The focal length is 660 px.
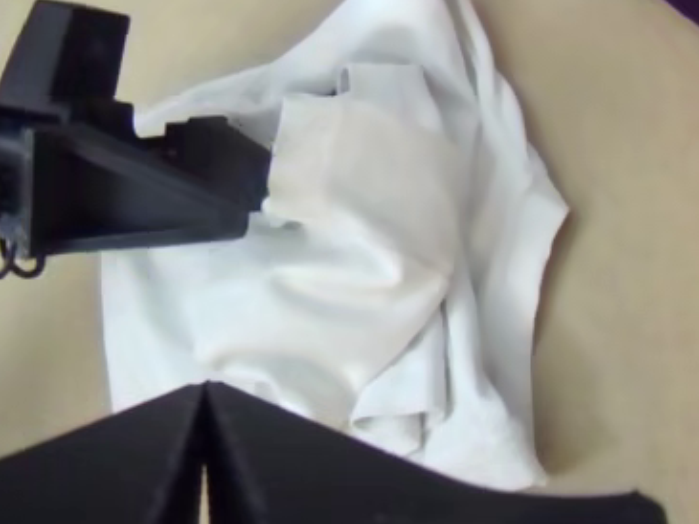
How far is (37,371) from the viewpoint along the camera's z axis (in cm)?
46.5

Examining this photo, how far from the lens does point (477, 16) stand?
357 millimetres

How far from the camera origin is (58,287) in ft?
1.547

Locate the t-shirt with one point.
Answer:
(360,249)

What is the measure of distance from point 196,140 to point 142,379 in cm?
17.0

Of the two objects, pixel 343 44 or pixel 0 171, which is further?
pixel 343 44

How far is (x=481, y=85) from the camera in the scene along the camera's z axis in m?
0.341

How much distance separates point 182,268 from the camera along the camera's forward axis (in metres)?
0.363

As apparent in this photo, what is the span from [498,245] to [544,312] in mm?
42

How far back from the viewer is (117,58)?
0.933 ft

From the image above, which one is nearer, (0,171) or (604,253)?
(0,171)

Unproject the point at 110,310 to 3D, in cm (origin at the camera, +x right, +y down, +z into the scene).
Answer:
(-15.0, 3.2, 39.7)

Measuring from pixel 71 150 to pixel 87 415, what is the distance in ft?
0.812

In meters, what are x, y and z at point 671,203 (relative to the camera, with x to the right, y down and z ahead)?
(0.159, -0.026, 0.294)

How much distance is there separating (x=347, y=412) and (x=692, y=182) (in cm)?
20.1

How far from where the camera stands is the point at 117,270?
1.320ft

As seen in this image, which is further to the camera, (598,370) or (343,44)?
(343,44)

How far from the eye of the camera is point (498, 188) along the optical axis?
0.334m
